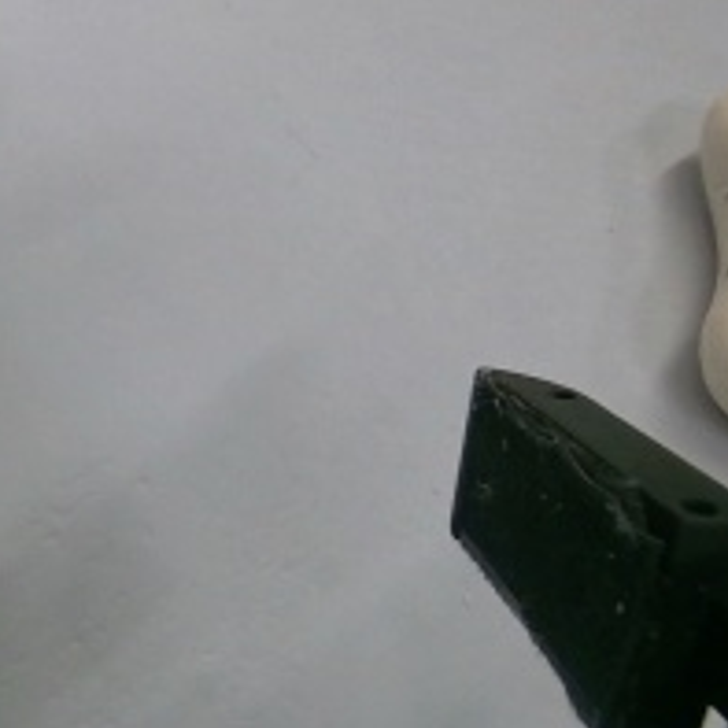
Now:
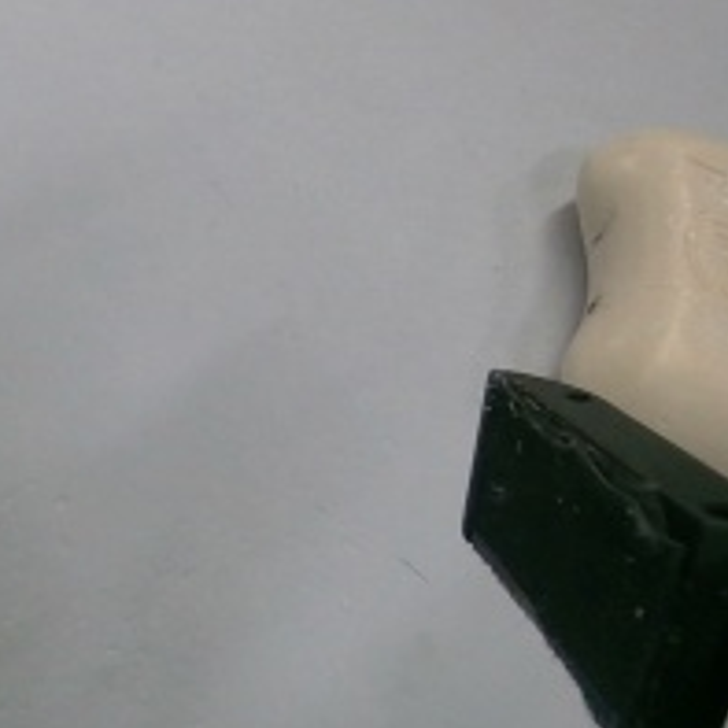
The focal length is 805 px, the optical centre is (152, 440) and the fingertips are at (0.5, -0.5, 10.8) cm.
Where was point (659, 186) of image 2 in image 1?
out of view
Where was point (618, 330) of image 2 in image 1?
out of view
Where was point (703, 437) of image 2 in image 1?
out of view
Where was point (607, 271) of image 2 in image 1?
out of view
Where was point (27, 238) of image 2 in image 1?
[88, 193]
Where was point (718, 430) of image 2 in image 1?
out of view
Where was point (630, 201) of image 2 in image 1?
out of view
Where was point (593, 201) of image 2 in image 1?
[726, 151]
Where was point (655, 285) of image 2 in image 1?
out of view
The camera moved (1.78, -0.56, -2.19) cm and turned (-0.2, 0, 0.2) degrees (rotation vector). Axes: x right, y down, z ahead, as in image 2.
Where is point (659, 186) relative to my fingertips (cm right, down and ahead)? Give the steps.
In image 1: out of view, so can't triangulate
Estimated depth ≈ 18.8 cm
Right of the camera ≈ 12.0 cm
Down from the camera ≈ -6.0 cm
Offset = (right, down, depth) − fingertips = (12.0, -6.0, 18.8) − (0.5, -0.5, 10.8) = (11.5, -5.5, 8.0) cm
Is that point where the fingertips would close? no
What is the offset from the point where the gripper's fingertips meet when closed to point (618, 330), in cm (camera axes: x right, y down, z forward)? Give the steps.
In image 1: out of view, so can't triangulate
Estimated depth ≈ 17.5 cm
Right of the camera = (x − centre x) × depth ÷ focal length = (618 − 152) × 17.5 ÷ 805 = 10.1 cm
Down from the camera = (y − centre y) × depth ÷ focal length = (330 − 440) × 17.5 ÷ 805 = -2.4 cm
Offset = (right, down, depth) − fingertips = (10.1, -2.4, 17.5) − (0.5, -0.5, 10.8) = (9.6, -1.9, 6.7) cm
Is that point where the fingertips would close? no
